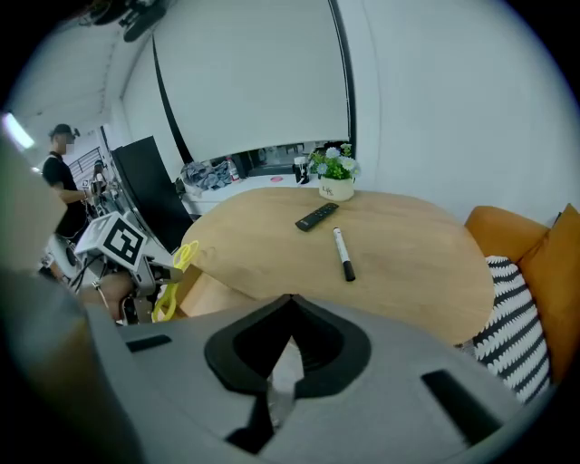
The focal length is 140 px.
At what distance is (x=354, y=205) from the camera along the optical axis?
17.16 inches

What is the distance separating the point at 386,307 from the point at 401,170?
1.986 feet

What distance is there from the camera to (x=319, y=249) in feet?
1.01

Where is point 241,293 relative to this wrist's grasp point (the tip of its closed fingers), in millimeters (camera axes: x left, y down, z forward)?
(95, 81, 147)

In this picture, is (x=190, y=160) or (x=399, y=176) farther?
(x=190, y=160)

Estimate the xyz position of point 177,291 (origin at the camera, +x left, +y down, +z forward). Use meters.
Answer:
(0.379, 0.212, 0.350)

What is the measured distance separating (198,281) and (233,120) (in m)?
1.07

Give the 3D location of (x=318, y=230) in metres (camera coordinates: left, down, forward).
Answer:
(-0.071, 0.009, 0.362)

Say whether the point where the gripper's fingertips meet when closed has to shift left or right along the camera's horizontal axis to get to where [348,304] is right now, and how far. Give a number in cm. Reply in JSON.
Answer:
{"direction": "right", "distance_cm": 10.2}

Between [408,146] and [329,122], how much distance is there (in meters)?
0.40

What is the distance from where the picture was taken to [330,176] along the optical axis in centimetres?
43.6

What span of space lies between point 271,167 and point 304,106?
617 mm

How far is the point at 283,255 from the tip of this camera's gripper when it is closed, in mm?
206

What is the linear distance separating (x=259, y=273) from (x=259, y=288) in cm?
3.7

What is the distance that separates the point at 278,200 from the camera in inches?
21.30

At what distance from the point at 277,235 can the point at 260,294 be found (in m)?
0.17

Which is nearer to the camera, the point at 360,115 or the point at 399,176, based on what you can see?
the point at 360,115

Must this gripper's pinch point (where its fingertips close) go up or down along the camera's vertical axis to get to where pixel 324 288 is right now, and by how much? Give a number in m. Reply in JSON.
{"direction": "down", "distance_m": 0.058}

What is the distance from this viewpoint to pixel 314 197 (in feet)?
1.71

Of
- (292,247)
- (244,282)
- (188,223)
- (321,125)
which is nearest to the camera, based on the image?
(244,282)

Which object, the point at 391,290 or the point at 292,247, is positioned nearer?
the point at 391,290

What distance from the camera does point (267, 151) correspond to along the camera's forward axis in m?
1.23

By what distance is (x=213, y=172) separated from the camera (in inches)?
43.07

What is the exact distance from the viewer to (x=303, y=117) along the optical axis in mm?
644

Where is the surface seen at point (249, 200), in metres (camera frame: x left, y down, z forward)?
(0.188, -0.119, 0.589)

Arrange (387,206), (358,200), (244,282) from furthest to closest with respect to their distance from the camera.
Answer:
(358,200)
(387,206)
(244,282)

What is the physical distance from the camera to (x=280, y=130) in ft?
2.46
